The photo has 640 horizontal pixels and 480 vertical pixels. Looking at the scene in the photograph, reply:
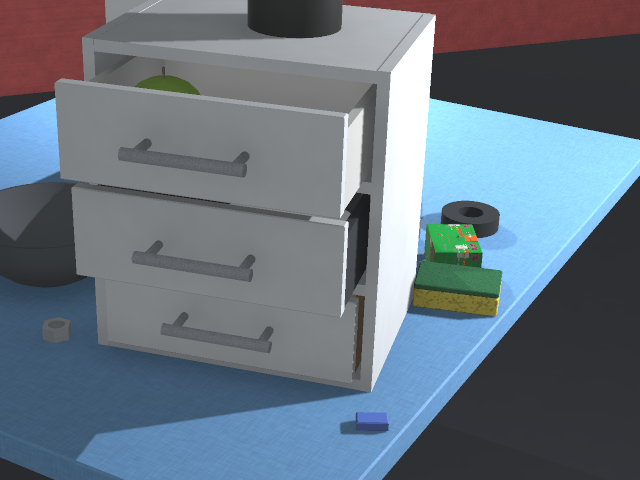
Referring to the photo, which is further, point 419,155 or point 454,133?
point 454,133

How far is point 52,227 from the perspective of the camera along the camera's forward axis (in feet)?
4.422

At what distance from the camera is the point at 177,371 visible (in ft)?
3.667

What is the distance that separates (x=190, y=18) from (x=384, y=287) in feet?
1.022

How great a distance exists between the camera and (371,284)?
41.30 inches

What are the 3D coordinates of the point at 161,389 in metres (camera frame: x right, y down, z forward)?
(-0.148, 0.139, 1.088)

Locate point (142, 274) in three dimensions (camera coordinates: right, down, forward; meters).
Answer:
(-0.156, 0.030, 1.029)

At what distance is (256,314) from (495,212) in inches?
18.30

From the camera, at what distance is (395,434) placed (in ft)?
3.395

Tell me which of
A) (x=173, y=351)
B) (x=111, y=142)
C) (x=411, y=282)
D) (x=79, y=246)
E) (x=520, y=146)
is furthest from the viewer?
(x=520, y=146)

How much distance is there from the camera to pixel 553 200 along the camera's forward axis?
153.2cm

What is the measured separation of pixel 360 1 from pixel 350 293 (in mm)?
3912

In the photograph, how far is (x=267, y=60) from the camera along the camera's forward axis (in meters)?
0.989

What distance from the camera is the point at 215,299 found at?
1.087 meters

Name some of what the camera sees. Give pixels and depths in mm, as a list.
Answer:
- block (371, 421): 1036 mm
- bowl (38, 227): 1344 mm

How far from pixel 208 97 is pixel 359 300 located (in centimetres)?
26.2

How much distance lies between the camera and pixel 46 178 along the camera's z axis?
60.66 inches

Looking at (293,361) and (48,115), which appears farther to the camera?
(48,115)
